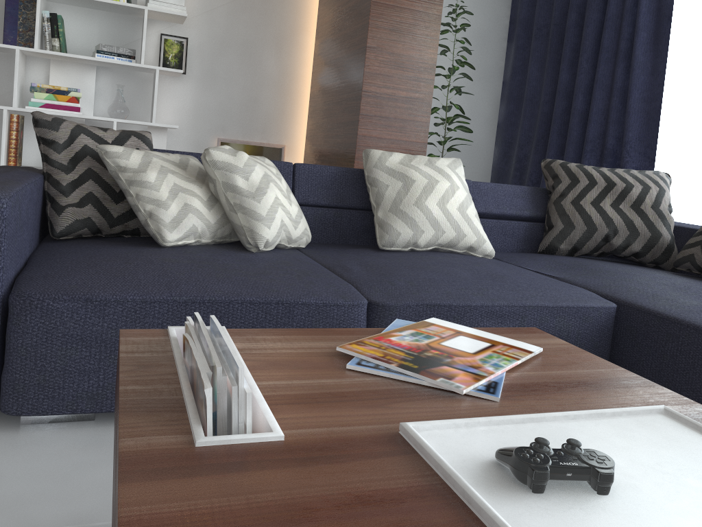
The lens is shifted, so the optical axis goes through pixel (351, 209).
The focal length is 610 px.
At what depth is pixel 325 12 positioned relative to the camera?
4.19 m

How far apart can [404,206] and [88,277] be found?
47.2 inches

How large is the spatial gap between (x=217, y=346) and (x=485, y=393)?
0.37 m

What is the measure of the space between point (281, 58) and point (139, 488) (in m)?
4.15

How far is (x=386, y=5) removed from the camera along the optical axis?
3.45m

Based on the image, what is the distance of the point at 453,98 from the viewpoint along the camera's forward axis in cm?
484

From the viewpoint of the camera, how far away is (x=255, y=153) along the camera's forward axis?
4.44 m

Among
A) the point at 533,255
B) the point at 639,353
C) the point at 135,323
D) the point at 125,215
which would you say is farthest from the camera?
the point at 533,255

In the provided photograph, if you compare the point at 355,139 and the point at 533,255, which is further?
the point at 355,139

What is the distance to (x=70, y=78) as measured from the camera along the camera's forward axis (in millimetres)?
3937

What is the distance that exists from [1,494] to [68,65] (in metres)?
3.43

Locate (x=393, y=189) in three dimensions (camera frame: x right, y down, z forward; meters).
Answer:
(0.16, -0.08, 2.31)

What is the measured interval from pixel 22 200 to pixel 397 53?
8.09 feet

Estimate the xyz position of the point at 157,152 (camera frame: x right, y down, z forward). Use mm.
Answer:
(-641, -187, 2003)

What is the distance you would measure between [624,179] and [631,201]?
12cm

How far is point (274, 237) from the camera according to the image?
6.44 ft

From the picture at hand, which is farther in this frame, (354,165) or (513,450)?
(354,165)

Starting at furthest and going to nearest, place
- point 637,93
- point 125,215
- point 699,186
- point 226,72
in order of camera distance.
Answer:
point 226,72
point 637,93
point 699,186
point 125,215

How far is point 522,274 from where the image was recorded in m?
2.07

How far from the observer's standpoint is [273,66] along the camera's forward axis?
4426mm

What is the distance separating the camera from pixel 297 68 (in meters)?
4.49

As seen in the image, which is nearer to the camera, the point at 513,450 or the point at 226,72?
the point at 513,450

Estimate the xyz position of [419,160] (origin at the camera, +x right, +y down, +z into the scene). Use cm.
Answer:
(28, -20, 245)
